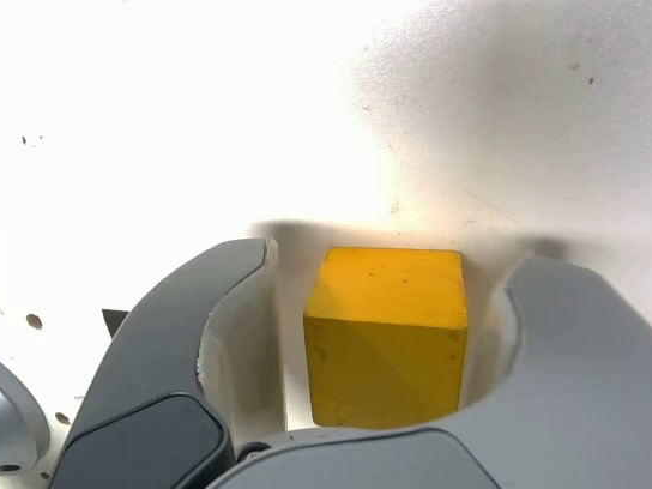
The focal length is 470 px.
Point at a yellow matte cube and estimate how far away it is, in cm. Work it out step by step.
Location: (386, 314)
Edge pixels: (306, 338), (465, 338)
Size in the image = 465 − 306 = 159 px
Actual size ≈ 3.8 cm
Depth = focal length × actual size / size in the image = 470 × 3.8 / 159 = 11.2 cm
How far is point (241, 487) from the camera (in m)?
0.058
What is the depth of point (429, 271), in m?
0.131
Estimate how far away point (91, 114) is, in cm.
15.3
